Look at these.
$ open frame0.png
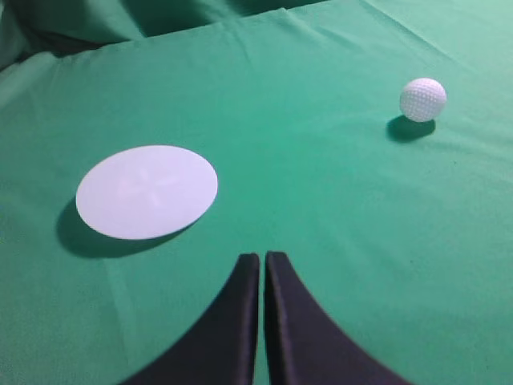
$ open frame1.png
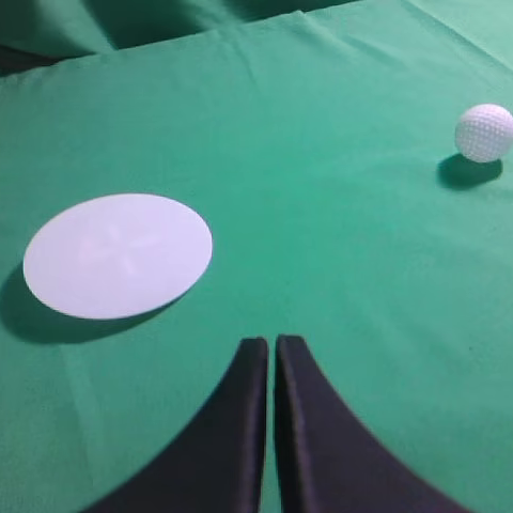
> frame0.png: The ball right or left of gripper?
right
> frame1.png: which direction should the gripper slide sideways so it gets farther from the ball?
left
